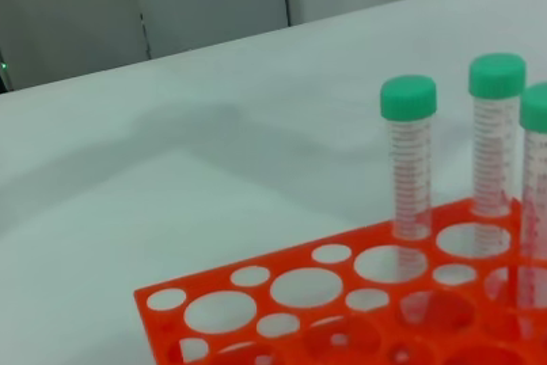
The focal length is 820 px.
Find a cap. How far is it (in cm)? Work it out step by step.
Pixel: (406, 95)
Endpoints: (380, 98), (436, 98)
Apparent size = 436 - 380 = 56 px
Actual size ≈ 2.2 cm
Distance from the camera = focal length · actual size / apparent size = 820 · 2.2 / 56 = 32.2 cm
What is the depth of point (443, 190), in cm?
51.7
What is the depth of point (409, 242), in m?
0.363
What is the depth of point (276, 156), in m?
0.588
